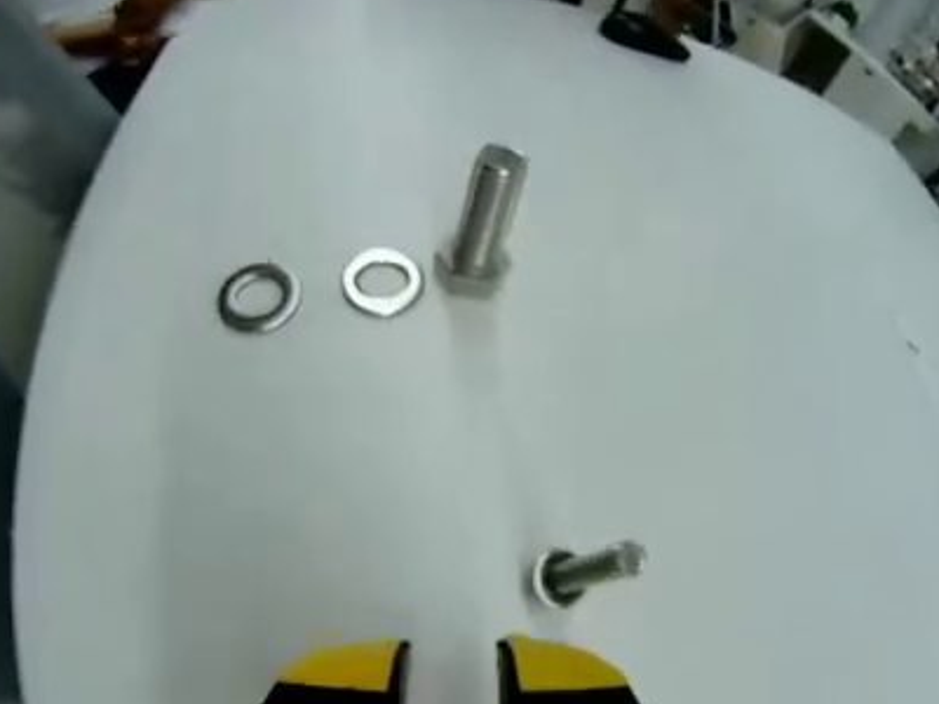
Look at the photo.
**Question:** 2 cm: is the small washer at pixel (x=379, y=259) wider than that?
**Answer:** yes

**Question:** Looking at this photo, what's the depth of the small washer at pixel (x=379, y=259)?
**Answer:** 21.3 cm

